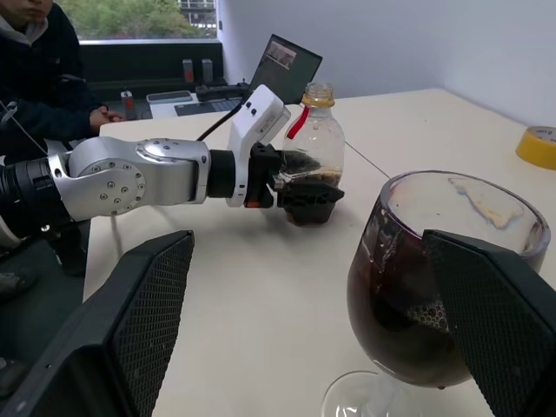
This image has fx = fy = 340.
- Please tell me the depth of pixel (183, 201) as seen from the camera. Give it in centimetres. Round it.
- About 34 cm.
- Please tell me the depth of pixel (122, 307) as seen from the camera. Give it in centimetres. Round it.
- About 6 cm.
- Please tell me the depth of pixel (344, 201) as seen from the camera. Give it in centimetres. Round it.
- About 43 cm.
